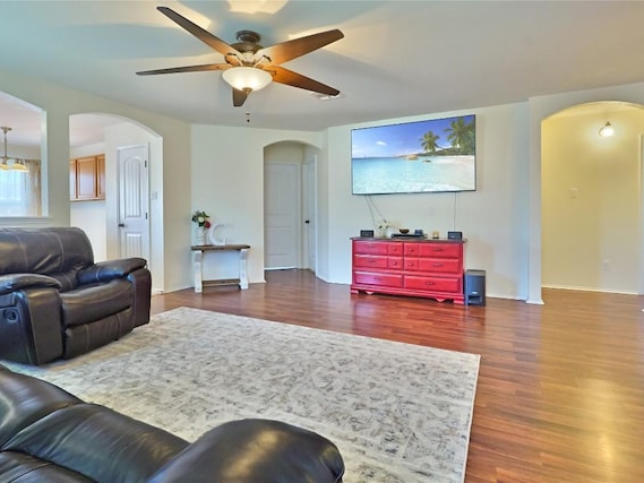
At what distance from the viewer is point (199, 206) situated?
17.9 ft

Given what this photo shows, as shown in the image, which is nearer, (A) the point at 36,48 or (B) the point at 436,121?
(A) the point at 36,48

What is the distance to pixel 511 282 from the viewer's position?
457 cm

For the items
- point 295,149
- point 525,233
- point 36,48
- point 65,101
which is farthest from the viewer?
point 295,149

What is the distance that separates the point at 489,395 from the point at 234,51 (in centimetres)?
281

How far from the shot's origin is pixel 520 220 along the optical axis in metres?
4.48

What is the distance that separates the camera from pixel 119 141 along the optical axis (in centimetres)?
539

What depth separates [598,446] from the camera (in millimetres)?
1623

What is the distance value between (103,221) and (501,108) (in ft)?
22.6

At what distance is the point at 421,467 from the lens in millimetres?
1457

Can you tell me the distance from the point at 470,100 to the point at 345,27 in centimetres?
237

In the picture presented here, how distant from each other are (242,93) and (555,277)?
5.05 m

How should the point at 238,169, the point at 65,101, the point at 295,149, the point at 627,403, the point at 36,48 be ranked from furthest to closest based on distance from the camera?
the point at 295,149 → the point at 238,169 → the point at 65,101 → the point at 36,48 → the point at 627,403

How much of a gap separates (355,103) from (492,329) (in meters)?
3.00

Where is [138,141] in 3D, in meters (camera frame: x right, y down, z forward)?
(-2.74, -1.49, 5.18)

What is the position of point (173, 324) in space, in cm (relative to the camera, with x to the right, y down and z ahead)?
(-146, 81, 342)

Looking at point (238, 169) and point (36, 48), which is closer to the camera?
point (36, 48)

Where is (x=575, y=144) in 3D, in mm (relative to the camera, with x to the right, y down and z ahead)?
(3603, -1385, 5004)

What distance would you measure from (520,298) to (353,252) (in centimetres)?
221

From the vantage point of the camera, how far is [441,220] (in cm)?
491

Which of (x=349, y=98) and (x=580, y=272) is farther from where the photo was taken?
(x=580, y=272)

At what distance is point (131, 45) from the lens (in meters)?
2.78

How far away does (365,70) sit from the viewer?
332 cm
